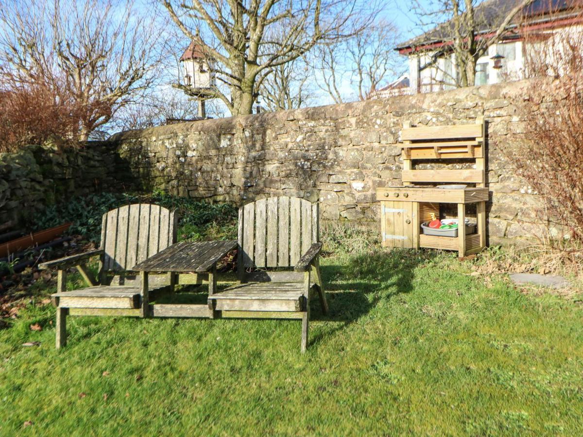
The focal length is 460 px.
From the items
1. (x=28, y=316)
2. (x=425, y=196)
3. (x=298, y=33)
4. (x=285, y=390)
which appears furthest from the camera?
(x=298, y=33)

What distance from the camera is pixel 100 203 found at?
7625 mm

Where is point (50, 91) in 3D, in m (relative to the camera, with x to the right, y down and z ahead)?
(-4.04, -2.13, 7.80)

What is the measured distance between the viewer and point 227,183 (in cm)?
784

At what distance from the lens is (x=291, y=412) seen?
247cm

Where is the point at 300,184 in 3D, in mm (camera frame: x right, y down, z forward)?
(142, -507, 6988)

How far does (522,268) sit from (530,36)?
241cm

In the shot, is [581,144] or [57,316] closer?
[57,316]

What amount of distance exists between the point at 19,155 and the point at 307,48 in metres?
6.09

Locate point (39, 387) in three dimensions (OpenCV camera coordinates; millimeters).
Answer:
(-1543, 1034, 2848)

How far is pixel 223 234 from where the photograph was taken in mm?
6590

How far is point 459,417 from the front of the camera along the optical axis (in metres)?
2.36

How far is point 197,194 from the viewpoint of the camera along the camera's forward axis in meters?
8.21

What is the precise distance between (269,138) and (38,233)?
3.51m

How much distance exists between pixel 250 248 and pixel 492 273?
96.4 inches

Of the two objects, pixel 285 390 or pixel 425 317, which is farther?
pixel 425 317

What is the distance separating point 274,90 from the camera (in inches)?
821

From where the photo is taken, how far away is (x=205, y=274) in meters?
3.88

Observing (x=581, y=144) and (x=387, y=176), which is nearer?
(x=581, y=144)

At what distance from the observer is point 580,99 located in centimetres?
435

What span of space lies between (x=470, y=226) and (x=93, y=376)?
4.19m

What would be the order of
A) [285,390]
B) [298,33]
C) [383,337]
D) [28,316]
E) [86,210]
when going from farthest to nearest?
[298,33] → [86,210] → [28,316] → [383,337] → [285,390]

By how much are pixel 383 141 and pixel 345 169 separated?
0.68 meters
